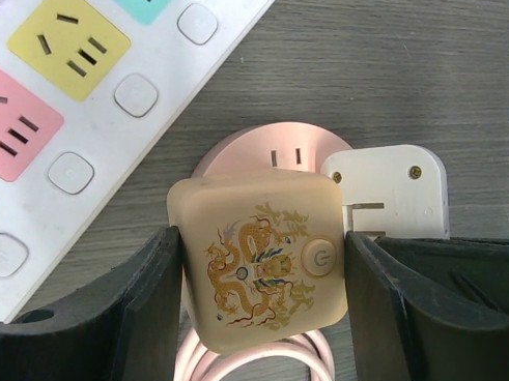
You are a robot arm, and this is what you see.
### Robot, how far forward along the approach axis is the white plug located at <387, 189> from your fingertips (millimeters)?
34 millimeters

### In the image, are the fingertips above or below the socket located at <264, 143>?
below

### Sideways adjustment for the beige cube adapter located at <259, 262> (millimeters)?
2 millimeters to the left

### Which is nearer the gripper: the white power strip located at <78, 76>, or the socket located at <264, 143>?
the socket

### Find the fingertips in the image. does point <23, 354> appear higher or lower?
lower

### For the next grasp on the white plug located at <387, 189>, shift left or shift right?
right

